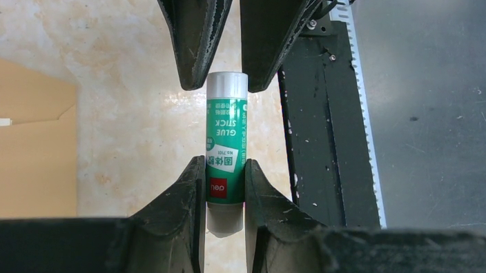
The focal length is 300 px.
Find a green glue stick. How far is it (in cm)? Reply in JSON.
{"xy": [227, 83], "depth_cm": 13.3}
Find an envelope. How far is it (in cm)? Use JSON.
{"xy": [1, 168], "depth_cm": 26.3}
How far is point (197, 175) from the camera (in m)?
0.12
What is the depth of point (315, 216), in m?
0.36
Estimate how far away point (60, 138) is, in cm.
28.2
